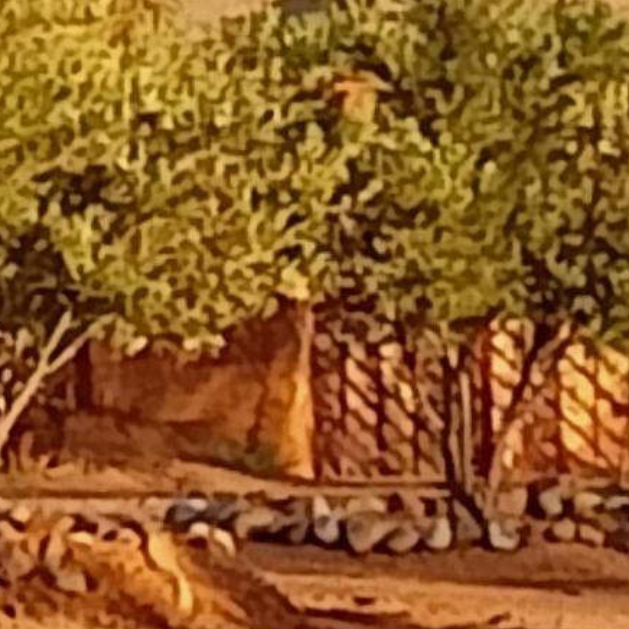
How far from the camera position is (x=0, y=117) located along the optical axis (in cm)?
2141

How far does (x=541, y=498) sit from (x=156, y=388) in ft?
21.4

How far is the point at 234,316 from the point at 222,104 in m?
1.44

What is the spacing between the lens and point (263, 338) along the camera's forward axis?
113 feet

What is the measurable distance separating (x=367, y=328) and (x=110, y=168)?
38.3ft

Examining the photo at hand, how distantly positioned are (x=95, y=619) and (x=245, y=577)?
1841 mm

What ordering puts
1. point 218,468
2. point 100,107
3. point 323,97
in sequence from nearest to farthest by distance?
1. point 100,107
2. point 323,97
3. point 218,468

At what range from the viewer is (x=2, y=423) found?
23243 mm

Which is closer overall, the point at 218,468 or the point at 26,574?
the point at 26,574

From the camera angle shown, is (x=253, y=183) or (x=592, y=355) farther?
(x=592, y=355)

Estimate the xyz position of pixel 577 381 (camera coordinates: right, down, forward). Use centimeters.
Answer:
(269, 68, 3613)

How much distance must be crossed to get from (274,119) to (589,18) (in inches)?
171

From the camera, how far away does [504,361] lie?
3433 centimetres

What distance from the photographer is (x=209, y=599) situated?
900 inches

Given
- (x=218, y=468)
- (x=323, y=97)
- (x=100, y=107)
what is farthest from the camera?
(x=218, y=468)

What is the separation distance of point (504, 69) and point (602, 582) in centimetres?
389

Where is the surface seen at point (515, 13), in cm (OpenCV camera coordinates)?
(152, -228, 2669)

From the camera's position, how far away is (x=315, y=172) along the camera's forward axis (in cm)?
2378

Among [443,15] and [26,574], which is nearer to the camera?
[26,574]

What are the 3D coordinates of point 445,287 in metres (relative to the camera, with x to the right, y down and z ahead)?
(0.96, -0.20, 25.94)

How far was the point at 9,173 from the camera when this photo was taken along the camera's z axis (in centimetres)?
2153

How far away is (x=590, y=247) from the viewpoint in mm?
26798

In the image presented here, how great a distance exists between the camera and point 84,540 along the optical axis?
76.4 feet
